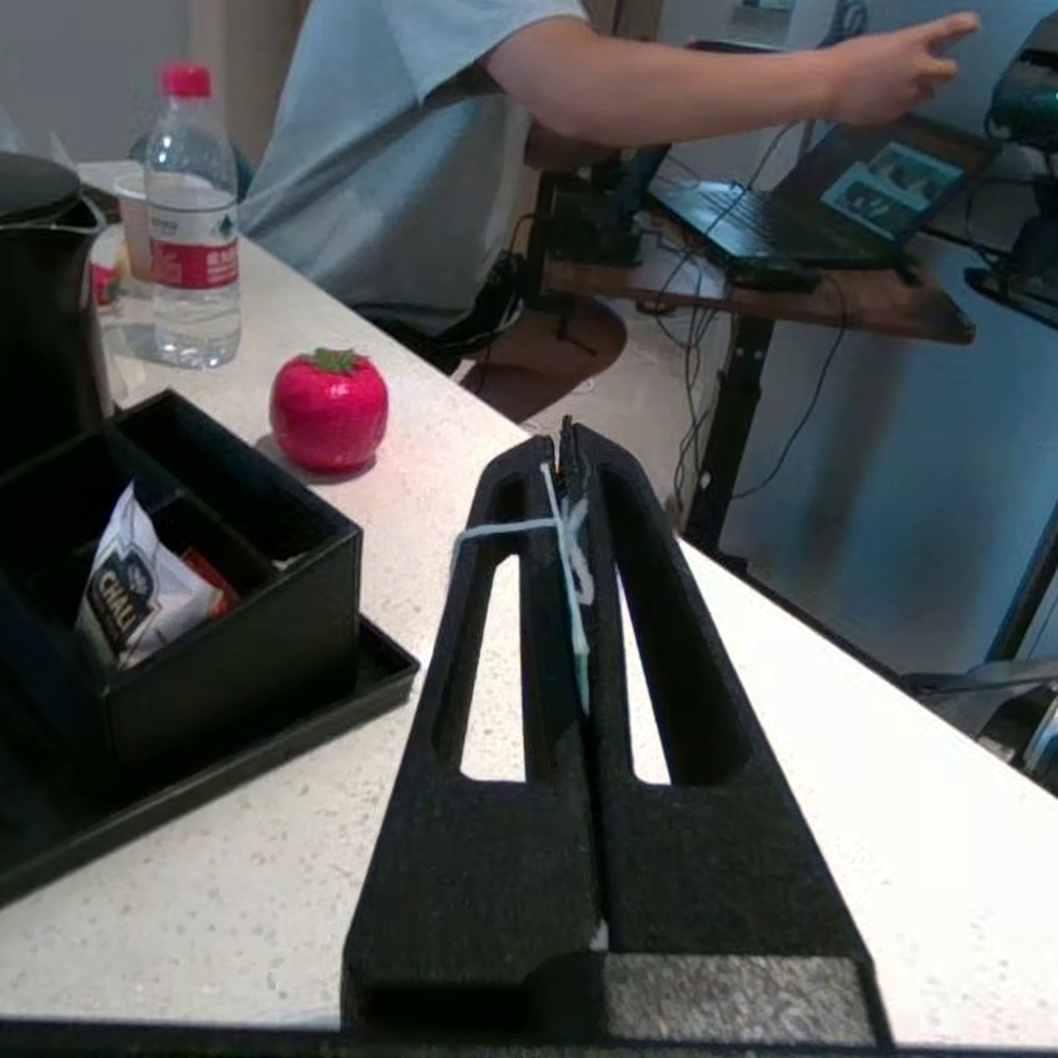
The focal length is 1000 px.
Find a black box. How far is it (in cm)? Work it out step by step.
Pixel: (264, 660)
Opposite edges: (14, 666), (328, 505)
Size in the image = sqrt((328 - 14)^2 + (666 - 505)^2) = 353 px
Real size: about 14.9 cm
Distance from the camera = focal length * real size / size in the image = 1000 * 14.9 / 353 = 42.2 cm
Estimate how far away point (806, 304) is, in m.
1.157
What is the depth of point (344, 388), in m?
0.610
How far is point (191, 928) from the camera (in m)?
0.356
